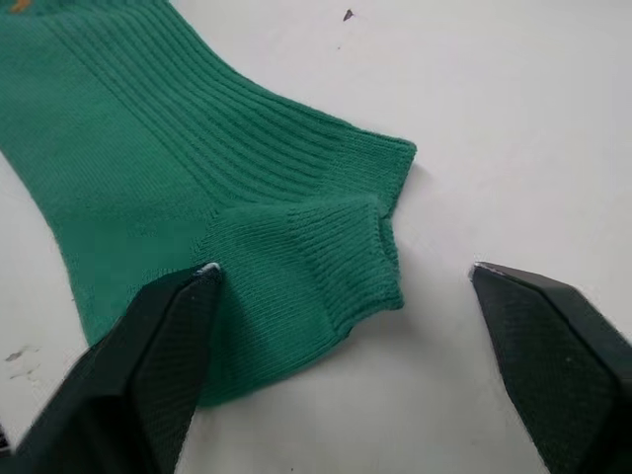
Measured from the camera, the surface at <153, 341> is 0.06 metres away.
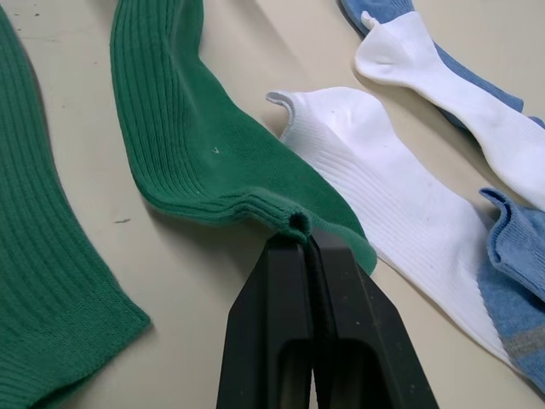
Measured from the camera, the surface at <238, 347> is 0.06 metres away.
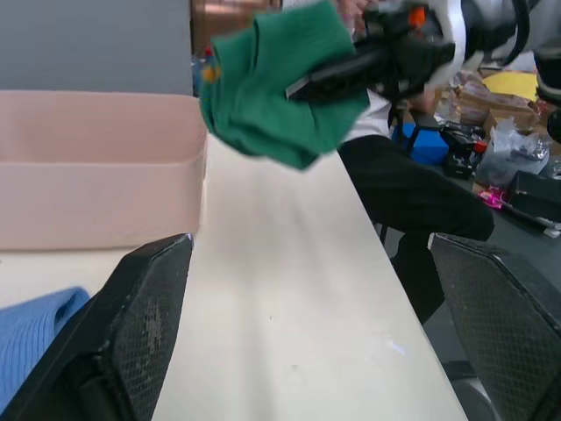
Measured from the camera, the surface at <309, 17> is 0.21 metres away.
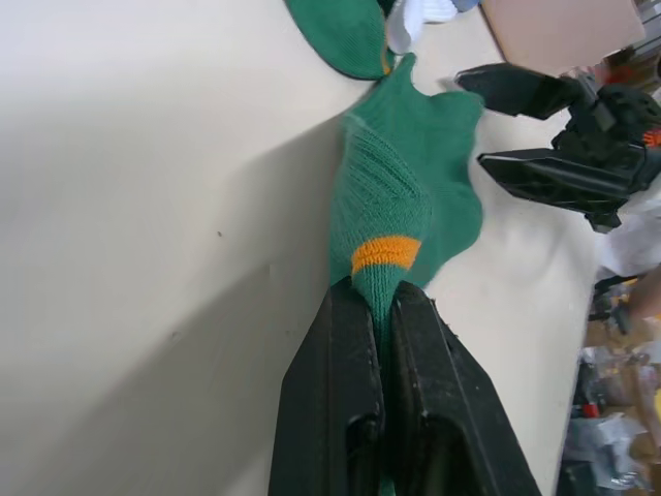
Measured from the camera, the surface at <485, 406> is 0.06 metres away.
